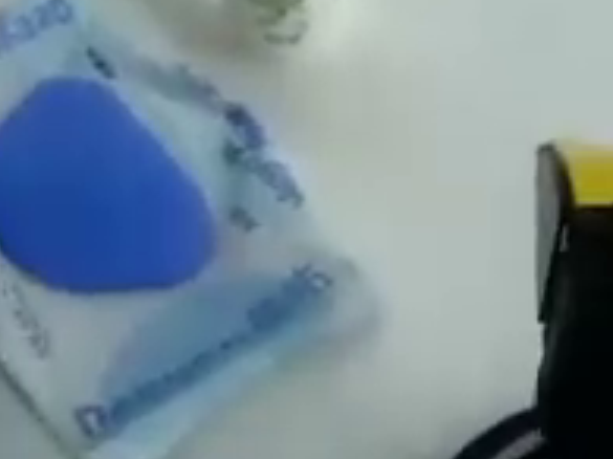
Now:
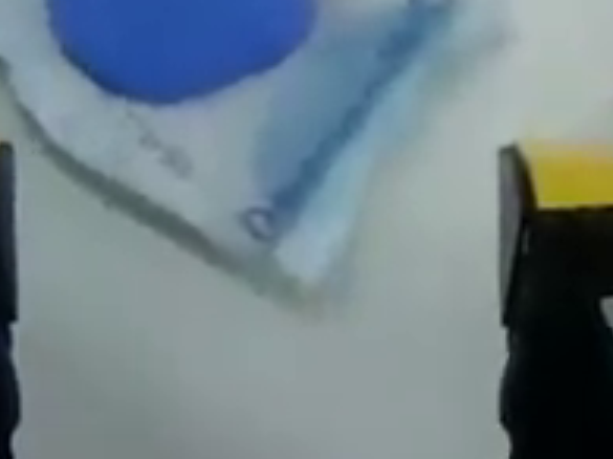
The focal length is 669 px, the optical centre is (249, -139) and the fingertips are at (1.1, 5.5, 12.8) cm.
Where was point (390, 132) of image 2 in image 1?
[229, 388]
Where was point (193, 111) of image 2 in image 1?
[69, 304]
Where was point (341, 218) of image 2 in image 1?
[161, 445]
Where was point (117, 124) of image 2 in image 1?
[1, 292]
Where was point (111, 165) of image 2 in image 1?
out of view
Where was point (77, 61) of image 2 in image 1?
out of view
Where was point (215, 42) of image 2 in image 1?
[111, 250]
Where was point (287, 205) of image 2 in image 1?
[118, 417]
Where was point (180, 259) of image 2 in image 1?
[24, 423]
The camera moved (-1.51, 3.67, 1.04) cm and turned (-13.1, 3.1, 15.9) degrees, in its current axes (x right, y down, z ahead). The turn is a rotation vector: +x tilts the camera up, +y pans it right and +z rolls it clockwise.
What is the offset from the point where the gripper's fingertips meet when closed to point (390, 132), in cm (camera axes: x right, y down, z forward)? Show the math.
Match in image 1: (229, 388)
Lens distortion: too large to triangulate
Depth ≈ 17.8 cm
Right of the camera ≈ 4.0 cm
Down from the camera ≈ 7.8 cm
From the fingertips = (right, down, depth) − fingertips = (4.0, 7.8, 17.8) − (1.1, 5.5, 12.8) = (2.9, 2.3, 5.0) cm
Between the fingers? no
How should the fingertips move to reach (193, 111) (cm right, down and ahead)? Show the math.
Match in image 1: (69, 304)
Lens distortion: too large to triangulate
Depth ≈ 19.6 cm
Right of the camera ≈ -1.7 cm
Down from the camera ≈ 7.7 cm
From the fingertips = (right, down, depth) − fingertips = (-1.7, 7.7, 19.6) − (1.1, 5.5, 12.8) = (-2.8, 2.2, 6.8) cm
Between the fingers? no
